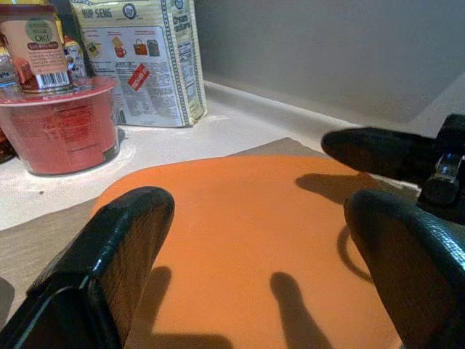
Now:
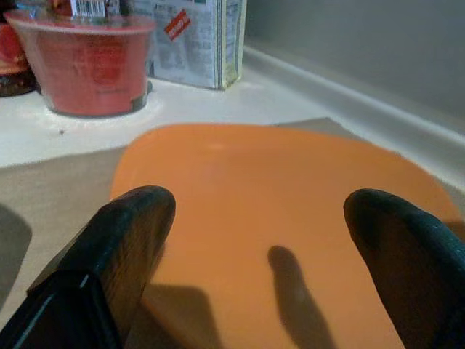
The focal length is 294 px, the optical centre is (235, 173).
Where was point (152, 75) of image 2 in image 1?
[124, 123]
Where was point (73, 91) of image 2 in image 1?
[48, 154]
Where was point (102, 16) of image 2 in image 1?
[67, 83]
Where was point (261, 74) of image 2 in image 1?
[226, 105]
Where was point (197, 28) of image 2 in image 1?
[157, 77]
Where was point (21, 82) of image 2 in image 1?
[1, 151]
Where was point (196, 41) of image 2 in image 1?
[158, 88]
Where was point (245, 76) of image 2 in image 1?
[211, 110]
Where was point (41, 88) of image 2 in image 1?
[19, 155]
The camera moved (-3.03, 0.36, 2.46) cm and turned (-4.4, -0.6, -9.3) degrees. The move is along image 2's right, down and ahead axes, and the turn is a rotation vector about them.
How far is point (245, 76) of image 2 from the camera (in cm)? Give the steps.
Same point in image 1: (211, 110)
Lens distortion: small
Without the rotation = (211, 110) rotated by (4.4, 0.6, 9.3) degrees = (226, 83)
Parallax in x = 226 − 245 = -19 px
Pixels from centre = 226 − 235 = -9 px
Depth = (focal length × move right − pixels from centre × move ahead) / parallax = (294 × (-3.03) − (-9) × 2.46) / (-19) = (-890.82 − (-22.14)) / (-19) = -868.68 / (-19) = 45.7 cm
